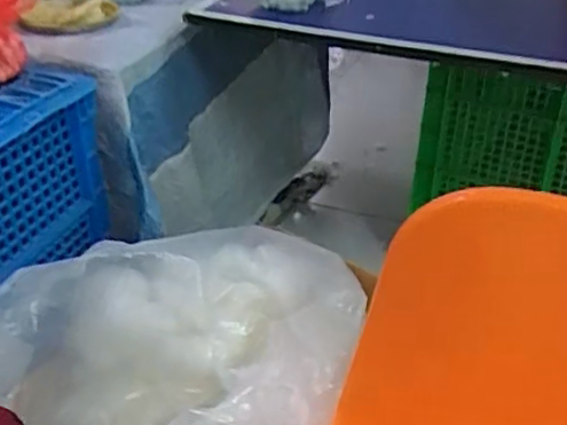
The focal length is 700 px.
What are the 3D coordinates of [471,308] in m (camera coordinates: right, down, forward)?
(0.151, 0.078, 0.559)

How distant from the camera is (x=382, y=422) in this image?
61.5 cm

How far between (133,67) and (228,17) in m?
0.14

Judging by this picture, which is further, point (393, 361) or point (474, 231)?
point (393, 361)

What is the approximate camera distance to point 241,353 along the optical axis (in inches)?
28.94

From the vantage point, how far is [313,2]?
92.6 centimetres

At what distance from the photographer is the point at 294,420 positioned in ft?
2.04

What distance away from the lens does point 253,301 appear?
76.0 centimetres

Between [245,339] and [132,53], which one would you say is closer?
[245,339]

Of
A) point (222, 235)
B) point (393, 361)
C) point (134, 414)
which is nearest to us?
point (393, 361)

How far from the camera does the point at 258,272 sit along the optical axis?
793 millimetres

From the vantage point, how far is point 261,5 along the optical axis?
910 millimetres

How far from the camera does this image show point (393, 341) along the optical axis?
1.988 ft

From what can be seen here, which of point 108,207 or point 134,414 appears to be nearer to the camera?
point 134,414

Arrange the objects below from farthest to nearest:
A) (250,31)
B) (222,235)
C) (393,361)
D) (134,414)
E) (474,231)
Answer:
1. (250,31)
2. (222,235)
3. (134,414)
4. (393,361)
5. (474,231)

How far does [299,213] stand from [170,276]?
0.75 metres

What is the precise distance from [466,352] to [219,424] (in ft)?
0.73

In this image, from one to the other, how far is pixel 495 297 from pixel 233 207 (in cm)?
75.9

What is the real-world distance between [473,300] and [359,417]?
0.16 m

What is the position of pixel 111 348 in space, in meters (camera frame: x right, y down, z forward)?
(-0.178, 0.142, 0.733)

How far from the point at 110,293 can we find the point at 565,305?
453mm

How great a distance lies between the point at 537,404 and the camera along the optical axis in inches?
21.56

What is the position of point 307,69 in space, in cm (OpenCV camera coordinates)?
(4.1, -24.3, 119.4)
